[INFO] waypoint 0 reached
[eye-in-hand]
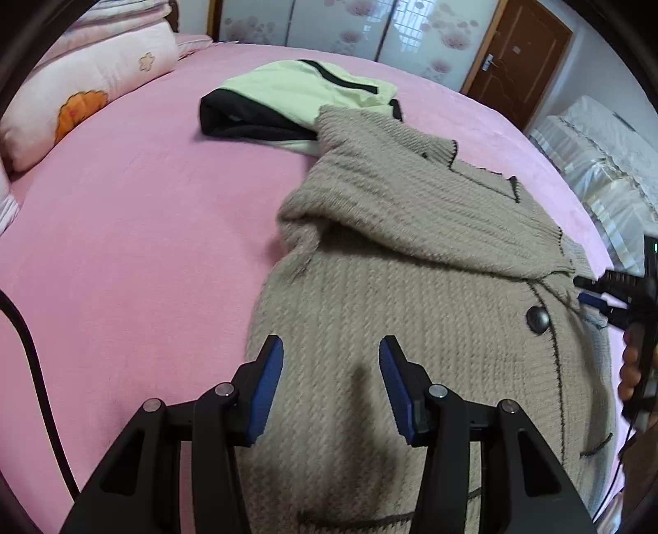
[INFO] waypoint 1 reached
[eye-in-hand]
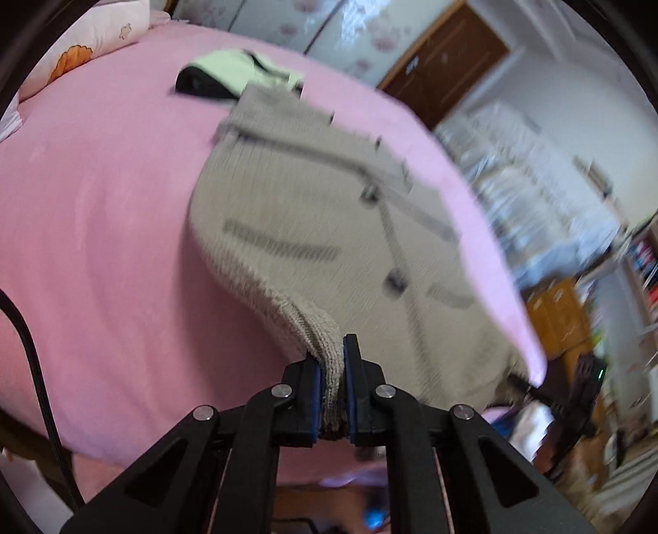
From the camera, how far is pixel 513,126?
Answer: It's roughly 50.3 inches from the lens.
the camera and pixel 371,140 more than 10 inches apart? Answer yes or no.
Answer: Yes.
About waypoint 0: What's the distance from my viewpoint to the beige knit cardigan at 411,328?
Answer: Roughly 5.9 inches from the viewpoint.
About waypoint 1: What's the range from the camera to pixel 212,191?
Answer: Its depth is about 9.1 inches.
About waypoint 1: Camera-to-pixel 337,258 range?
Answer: Roughly 10.8 inches.
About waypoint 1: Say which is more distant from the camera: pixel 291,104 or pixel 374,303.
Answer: Pixel 291,104 is further.
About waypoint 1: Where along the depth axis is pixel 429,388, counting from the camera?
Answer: I'd say 9.7 inches.
